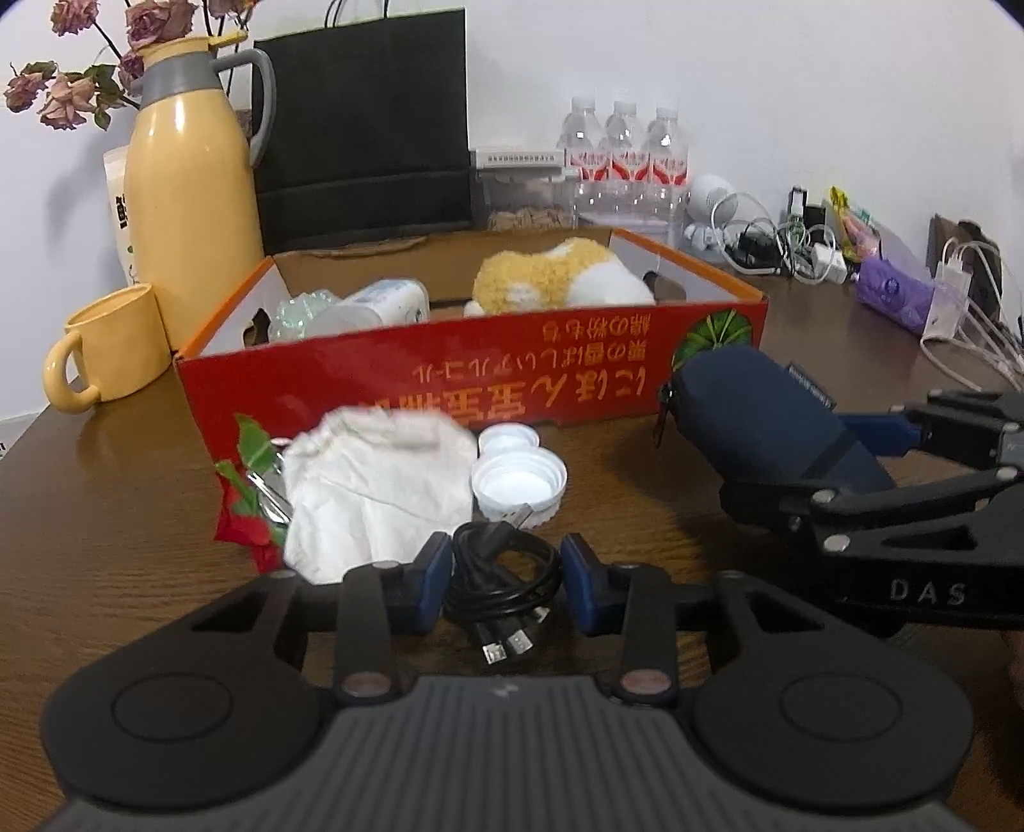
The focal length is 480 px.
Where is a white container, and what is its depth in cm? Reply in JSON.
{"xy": [517, 478], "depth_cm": 21.2}
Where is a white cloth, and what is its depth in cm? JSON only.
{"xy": [375, 480], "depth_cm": 17.8}
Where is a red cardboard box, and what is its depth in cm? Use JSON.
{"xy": [567, 365], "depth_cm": 24.2}
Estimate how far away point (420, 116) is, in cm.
44.9
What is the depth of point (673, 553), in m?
0.19
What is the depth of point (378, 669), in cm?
6.3
